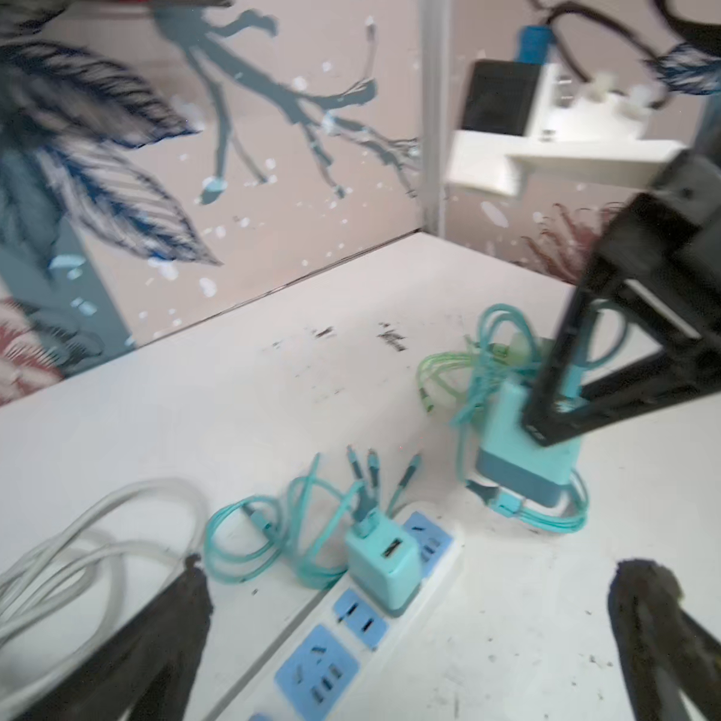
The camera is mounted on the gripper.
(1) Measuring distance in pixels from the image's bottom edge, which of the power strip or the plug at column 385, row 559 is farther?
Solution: The plug.
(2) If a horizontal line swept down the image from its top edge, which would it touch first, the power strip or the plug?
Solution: The plug.
